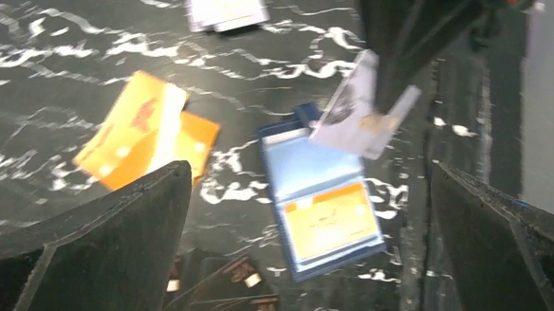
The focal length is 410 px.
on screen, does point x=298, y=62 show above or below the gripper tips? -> above
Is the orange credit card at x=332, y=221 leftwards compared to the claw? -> no
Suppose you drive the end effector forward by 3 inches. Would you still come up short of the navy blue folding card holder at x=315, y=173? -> yes
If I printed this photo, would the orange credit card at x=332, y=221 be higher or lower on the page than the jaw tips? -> lower
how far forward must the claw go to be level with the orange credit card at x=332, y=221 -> 106 millimetres
